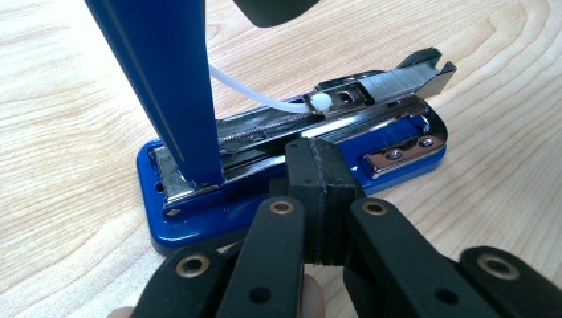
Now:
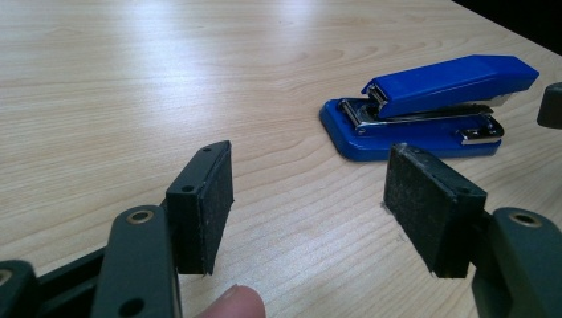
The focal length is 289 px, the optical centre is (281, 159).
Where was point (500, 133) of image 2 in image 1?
[441, 136]
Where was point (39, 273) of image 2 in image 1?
out of view
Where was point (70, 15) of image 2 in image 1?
out of view
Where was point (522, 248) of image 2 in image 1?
on the gripper
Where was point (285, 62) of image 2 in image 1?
[114, 71]
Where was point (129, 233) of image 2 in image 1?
on the gripper
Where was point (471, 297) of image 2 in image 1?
out of view
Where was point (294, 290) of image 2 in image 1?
out of view
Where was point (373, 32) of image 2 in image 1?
out of view
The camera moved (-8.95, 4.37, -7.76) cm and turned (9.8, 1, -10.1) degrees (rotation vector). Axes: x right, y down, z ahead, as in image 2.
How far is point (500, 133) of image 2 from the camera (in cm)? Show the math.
Same point in image 1: (441, 136)
Lens distortion: small
With the camera's turn undone = (441, 136) rotated by (-9.8, -1, 10.1) degrees = (433, 213)
Shift in y = 213 - 133 = 80 px
Pixels from centre = 213 - 159 = 54 px
Depth = (focal length * move down - pixels from centre * move ahead) / shift = (289 * 4.37 - 54 * (-7.76)) / 80 = (1262.93 - (-419.04)) / 80 = 1681.97 / 80 = 21.0 cm
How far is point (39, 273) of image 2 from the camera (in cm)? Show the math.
Same point in image 1: out of view, so can't triangulate
Estimated depth ≈ 10.1 cm
